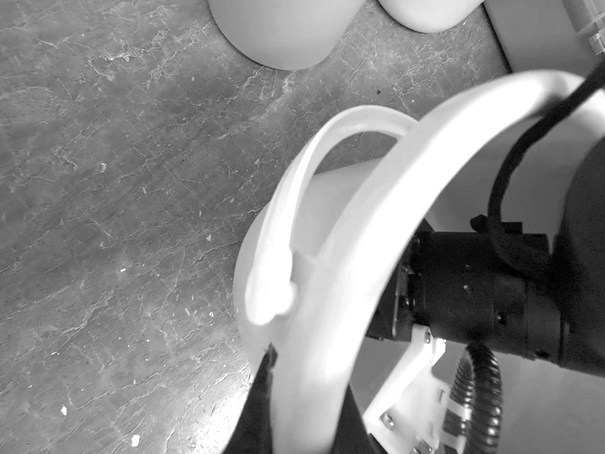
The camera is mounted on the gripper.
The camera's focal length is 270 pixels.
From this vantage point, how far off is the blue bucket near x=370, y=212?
Approx. 0.064 metres.
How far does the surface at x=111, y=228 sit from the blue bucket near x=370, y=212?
Approx. 0.260 metres.
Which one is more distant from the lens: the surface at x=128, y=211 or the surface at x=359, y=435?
The surface at x=128, y=211.
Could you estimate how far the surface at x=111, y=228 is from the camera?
Approx. 0.244 metres.
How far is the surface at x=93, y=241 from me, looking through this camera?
Approx. 0.239 metres.
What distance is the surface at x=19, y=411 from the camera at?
Approx. 0.211 metres.
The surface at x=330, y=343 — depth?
Approx. 0.061 metres.
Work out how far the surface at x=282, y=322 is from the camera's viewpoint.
Approx. 0.078 metres.
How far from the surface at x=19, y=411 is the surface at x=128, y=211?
Approx. 0.162 metres.
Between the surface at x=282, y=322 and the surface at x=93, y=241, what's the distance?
Approx. 0.241 metres.
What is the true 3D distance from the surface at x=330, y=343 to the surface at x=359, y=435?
Approx. 0.026 metres.
